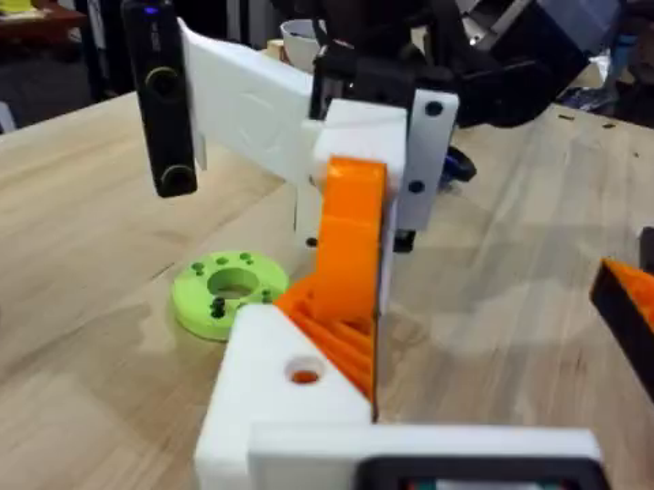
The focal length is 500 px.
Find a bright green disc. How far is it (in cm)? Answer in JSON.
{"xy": [232, 279], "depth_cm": 40.5}
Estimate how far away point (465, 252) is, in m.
0.496
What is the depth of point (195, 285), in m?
0.381
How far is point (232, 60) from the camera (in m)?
0.256
